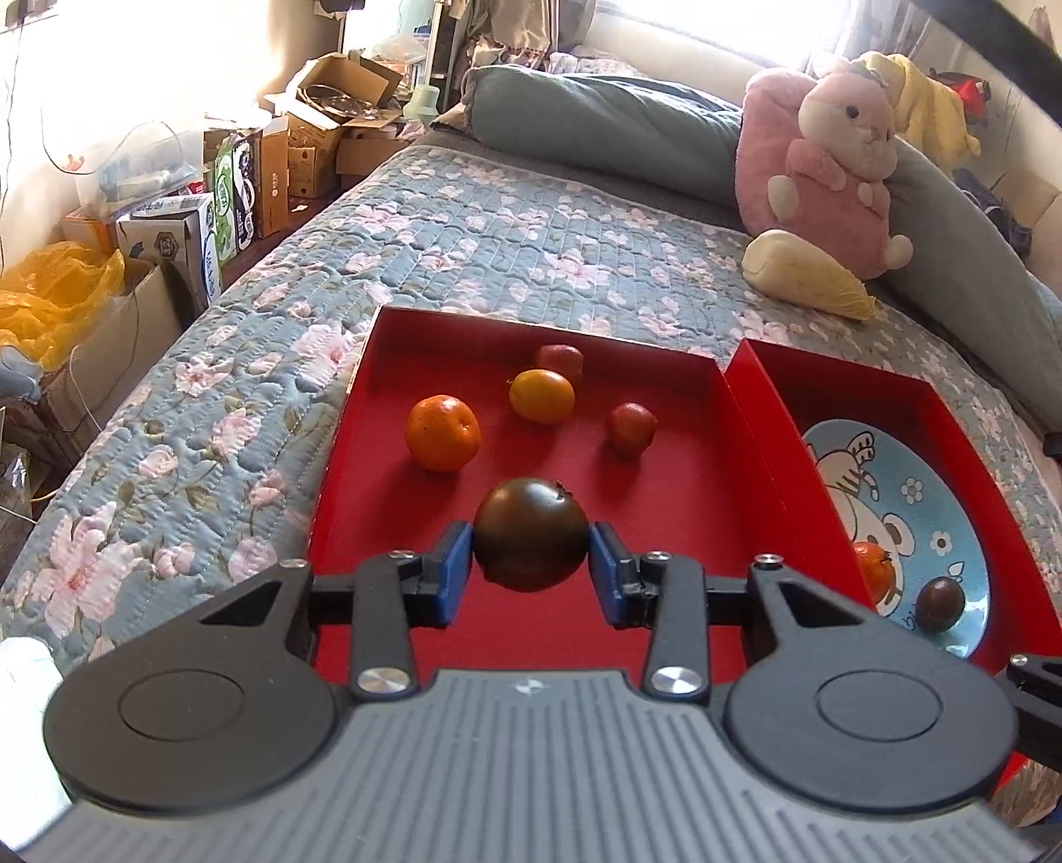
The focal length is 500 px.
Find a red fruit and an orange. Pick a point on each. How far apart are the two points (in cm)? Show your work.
Red fruit: pixel (632, 427), depth: about 28.5 cm
Orange: pixel (440, 427), depth: about 23.8 cm
Gap across the image: about 10.2 cm
Depth gap = 28.5 - 23.8 = 4.7 cm
Straight-line distance = sqrt(gap across the image^2 + depth gap^2) = sqrt(10.2^2 + 4.7^2) = 11.2 cm
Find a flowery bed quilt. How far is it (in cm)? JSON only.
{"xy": [197, 486], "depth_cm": 20.7}
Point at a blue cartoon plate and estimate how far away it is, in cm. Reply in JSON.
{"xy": [890, 498], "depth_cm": 31.3}
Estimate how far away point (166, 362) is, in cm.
27.1
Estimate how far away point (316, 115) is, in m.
1.41
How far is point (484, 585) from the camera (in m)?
0.22
